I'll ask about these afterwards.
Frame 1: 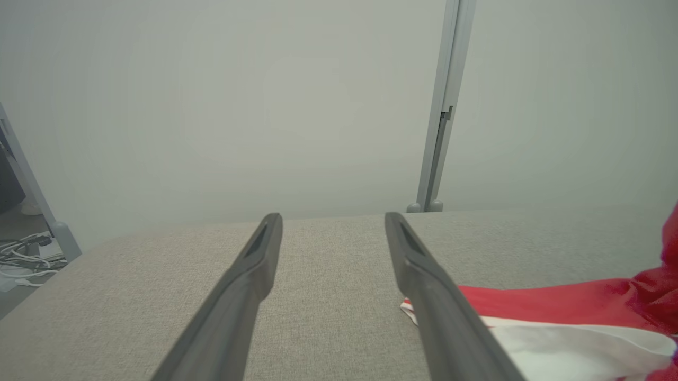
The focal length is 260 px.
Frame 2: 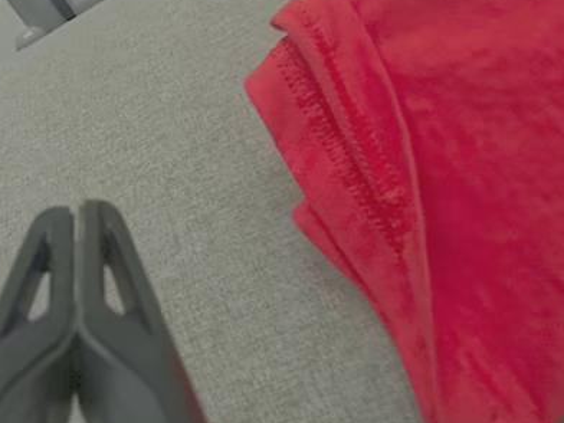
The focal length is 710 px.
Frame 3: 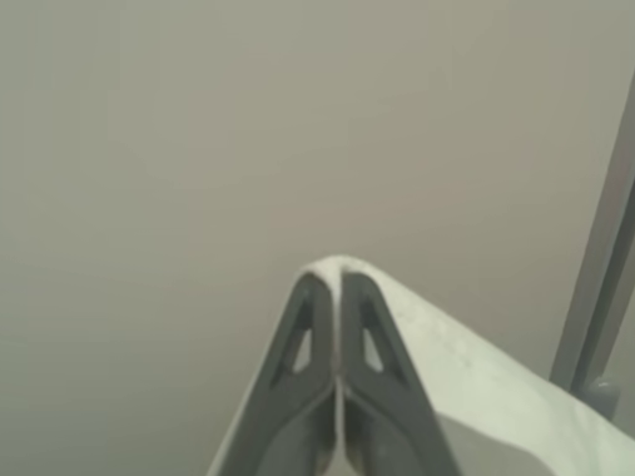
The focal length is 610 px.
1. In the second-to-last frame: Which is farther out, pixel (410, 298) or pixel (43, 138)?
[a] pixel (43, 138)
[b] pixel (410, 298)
a
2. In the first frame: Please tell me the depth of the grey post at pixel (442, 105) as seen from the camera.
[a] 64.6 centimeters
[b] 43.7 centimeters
a
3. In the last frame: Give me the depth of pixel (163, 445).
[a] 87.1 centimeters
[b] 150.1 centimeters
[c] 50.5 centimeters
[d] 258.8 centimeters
c
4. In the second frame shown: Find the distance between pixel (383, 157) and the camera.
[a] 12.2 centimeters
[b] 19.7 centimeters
b
